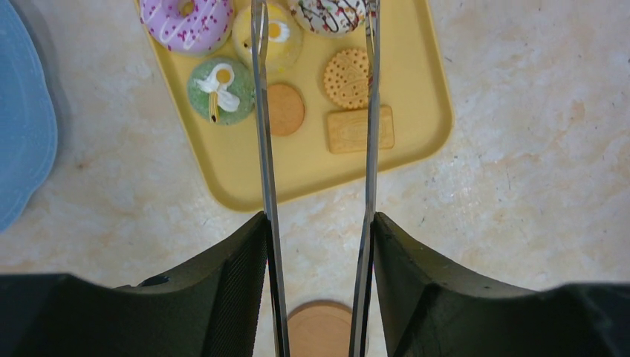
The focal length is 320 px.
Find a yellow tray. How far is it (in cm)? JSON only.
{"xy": [311, 170], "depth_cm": 28.8}
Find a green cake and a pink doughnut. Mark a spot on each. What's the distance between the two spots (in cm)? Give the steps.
Green cake: pixel (221, 77), depth ≈ 23.8 cm
Pink doughnut: pixel (193, 35), depth ≈ 23.4 cm
Offset in the image plane ≈ 3.6 cm
Depth offset = 23.8 − 23.4 = 0.4 cm
Distance = √(offset in the image plane² + depth offset²) = √(3.6² + 0.4²) = 3.6 cm
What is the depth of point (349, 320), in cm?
31.5
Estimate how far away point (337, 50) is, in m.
0.268
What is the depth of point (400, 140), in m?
0.283
